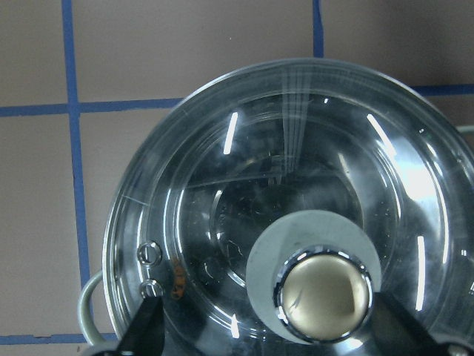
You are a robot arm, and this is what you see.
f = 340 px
Q1. Sideways, where's the knob compared to the fingertips (inches)?
A1. Right 0.9 inches.

